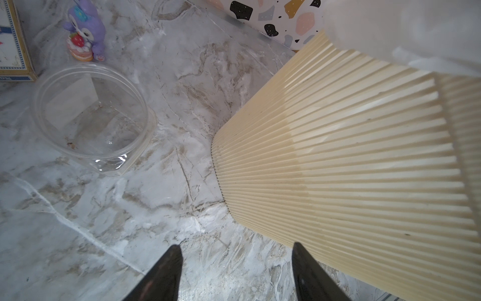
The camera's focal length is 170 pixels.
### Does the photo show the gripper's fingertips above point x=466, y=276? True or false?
True

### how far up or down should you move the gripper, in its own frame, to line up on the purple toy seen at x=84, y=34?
Up: 12.1 cm

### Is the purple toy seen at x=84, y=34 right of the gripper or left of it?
Left

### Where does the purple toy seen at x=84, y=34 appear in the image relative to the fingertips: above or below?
Above

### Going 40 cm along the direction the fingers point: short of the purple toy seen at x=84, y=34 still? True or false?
False

